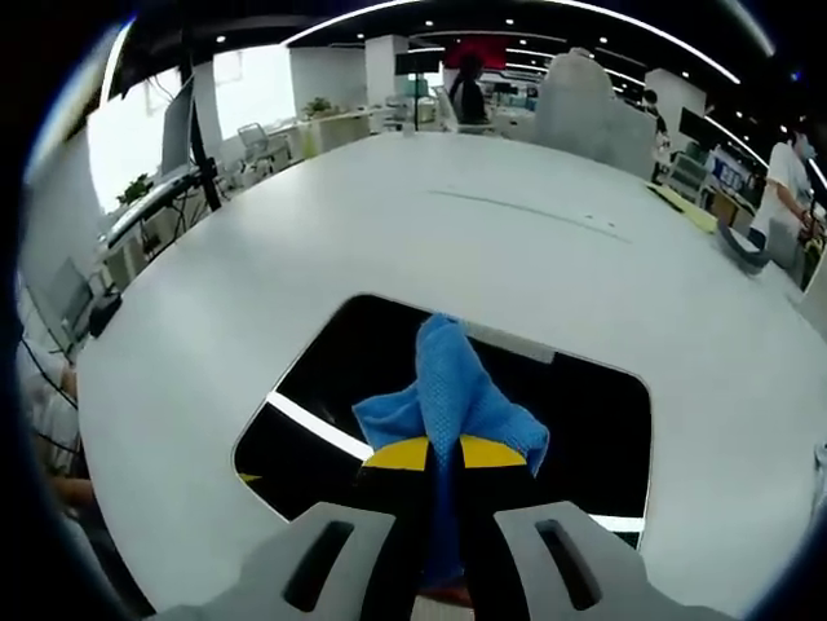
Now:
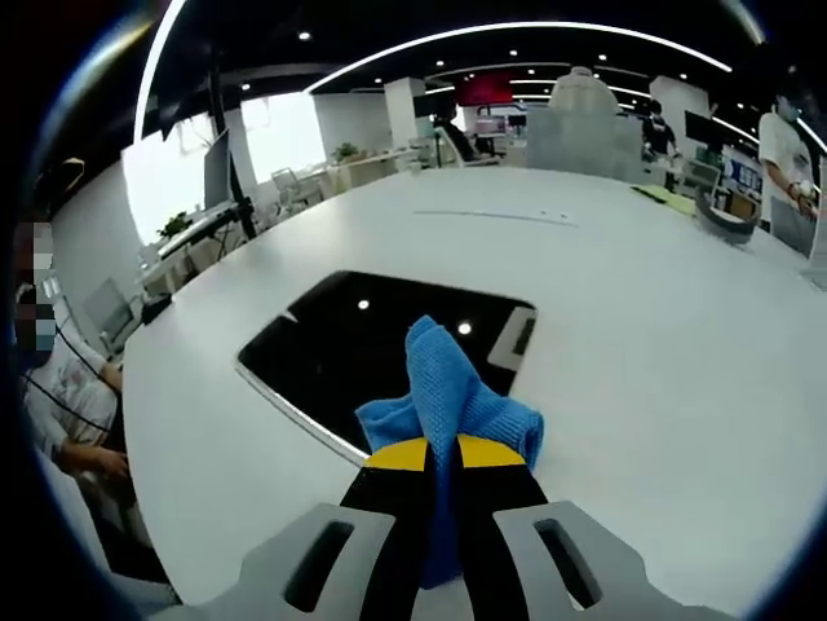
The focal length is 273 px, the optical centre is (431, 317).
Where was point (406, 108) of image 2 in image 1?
[386, 65]
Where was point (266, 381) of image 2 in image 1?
hidden
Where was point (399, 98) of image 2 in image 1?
[380, 55]
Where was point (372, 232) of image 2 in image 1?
[381, 217]
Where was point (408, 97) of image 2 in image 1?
[390, 54]
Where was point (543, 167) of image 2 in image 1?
[548, 145]
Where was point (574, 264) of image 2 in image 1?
[645, 307]
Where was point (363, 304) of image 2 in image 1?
hidden
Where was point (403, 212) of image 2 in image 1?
[414, 190]
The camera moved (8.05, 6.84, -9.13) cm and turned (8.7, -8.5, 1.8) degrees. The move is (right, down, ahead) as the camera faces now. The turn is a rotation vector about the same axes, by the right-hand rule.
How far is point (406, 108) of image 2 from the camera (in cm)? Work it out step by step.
In image 1: (386, 65)
Lens distortion: too large to triangulate
Estimated depth ~ 469.1 cm
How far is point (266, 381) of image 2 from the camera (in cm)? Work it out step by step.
In image 1: hidden, so can't triangulate
Estimated depth ~ 18.1 cm
